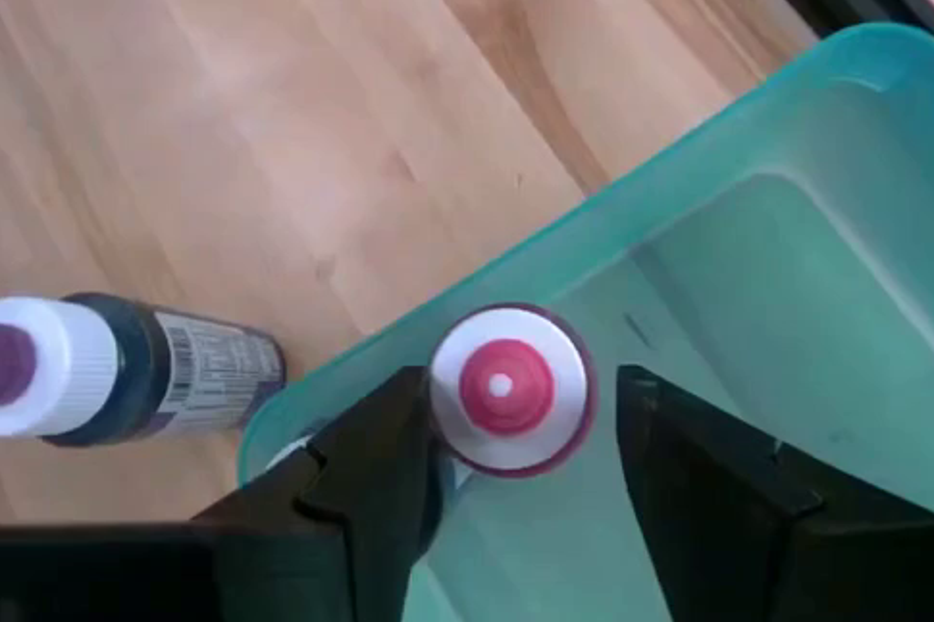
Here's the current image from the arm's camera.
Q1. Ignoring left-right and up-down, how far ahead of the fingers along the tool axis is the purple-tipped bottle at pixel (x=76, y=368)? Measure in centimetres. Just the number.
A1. 1.1

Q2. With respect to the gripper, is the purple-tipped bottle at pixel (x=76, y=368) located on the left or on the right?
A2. left

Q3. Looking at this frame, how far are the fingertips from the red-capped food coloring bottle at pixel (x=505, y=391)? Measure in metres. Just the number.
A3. 0.009

